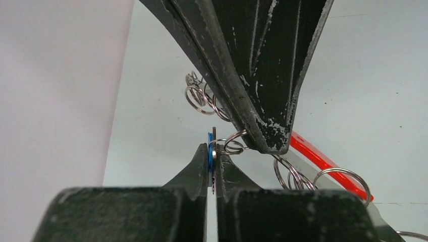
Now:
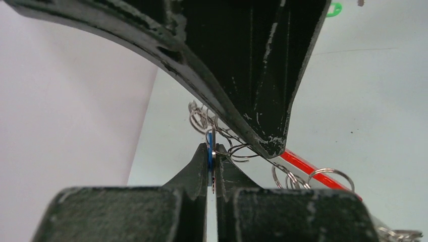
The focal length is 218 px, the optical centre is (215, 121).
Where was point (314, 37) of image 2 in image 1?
moved
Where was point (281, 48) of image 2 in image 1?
moved
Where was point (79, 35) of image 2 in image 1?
[26, 7]
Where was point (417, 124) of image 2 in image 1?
[386, 91]
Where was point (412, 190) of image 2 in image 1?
[380, 155]
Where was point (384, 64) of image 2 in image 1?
[357, 32]
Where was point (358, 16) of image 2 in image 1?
out of view
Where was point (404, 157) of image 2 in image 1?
[374, 124]
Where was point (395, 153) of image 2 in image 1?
[366, 121]
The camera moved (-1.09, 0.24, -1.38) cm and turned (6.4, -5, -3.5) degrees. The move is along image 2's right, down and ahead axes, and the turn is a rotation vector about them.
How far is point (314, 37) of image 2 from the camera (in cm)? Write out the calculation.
Same point in image 1: it moved, so can't triangulate
Depth ≈ 8.7 cm
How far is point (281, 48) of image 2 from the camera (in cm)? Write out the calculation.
Same point in image 1: it moved, so can't triangulate
Depth ≈ 8.8 cm
